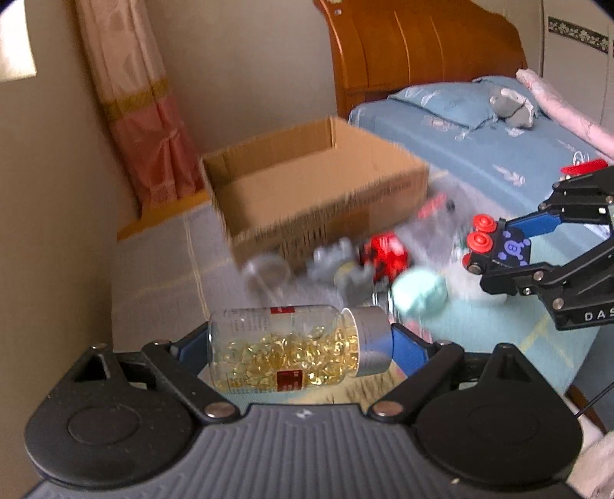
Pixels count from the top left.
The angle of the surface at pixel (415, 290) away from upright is 84 degrees.
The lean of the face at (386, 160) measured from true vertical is 0 degrees.
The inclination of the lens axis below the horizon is 43 degrees.
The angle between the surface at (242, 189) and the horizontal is 2 degrees.
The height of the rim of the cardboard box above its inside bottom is 63 millimeters.
